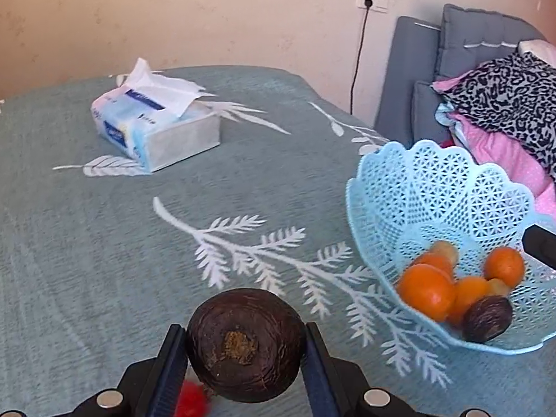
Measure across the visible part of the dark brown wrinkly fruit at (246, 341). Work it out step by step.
Actual span ≈ 4.1 cm
Endpoints: (246, 289), (246, 402)
Span in pixels = 402 - 289 = 113 px
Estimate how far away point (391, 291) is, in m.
0.186
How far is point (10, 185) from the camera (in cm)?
29.4
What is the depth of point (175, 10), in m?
0.900
